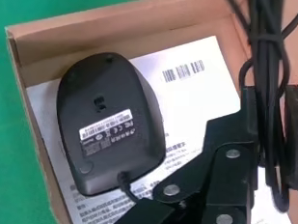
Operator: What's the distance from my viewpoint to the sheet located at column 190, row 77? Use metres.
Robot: Roughly 0.339 m
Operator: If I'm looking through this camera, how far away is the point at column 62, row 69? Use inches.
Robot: Roughly 12.4 in
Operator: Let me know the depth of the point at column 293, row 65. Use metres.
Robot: Roughly 0.302 m
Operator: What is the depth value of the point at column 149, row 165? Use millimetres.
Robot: Roughly 276 mm
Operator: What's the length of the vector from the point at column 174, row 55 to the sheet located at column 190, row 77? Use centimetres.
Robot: Roughly 2.2 cm
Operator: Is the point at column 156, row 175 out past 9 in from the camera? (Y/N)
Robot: Y
